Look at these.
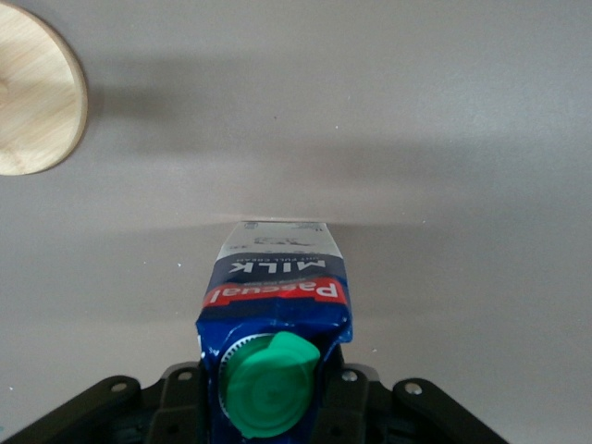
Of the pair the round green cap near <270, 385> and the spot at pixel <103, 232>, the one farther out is the spot at pixel <103, 232>.
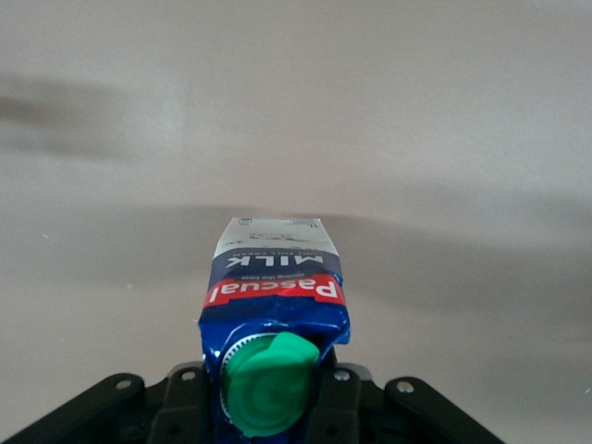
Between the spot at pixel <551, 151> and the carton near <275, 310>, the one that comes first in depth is the carton near <275, 310>.
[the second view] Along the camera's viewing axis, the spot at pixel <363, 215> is 408 millimetres out.
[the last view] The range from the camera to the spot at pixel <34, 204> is 393 millimetres.
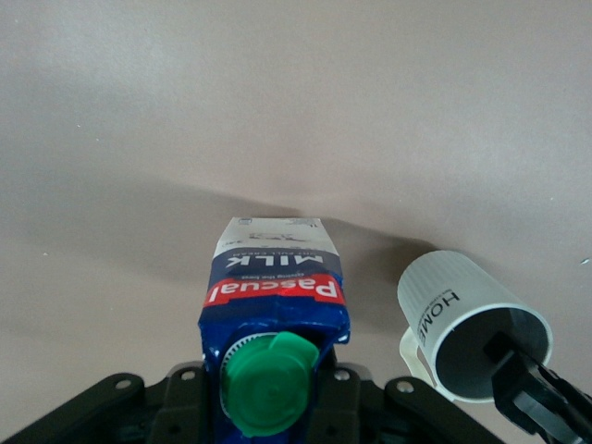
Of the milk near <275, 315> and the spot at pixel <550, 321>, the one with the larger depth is the spot at pixel <550, 321>.
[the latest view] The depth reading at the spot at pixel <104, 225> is 337 millimetres.
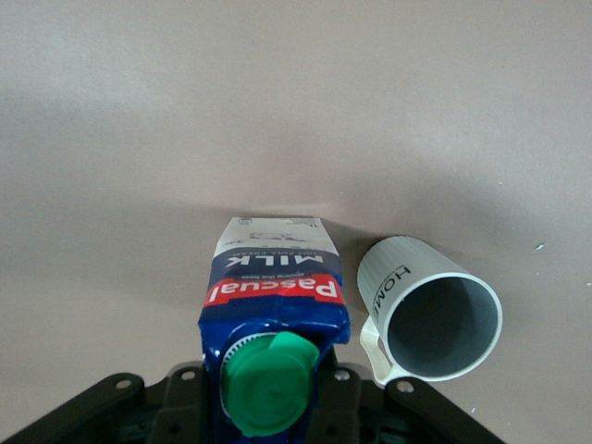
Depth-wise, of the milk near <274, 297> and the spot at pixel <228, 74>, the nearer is the milk near <274, 297>.
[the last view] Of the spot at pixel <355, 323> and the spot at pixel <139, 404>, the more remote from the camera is the spot at pixel <355, 323>.
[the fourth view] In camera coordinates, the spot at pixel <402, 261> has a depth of 262 millimetres.
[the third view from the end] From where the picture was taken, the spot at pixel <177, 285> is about 416 millimetres away.
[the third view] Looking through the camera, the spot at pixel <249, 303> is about 127 millimetres away.
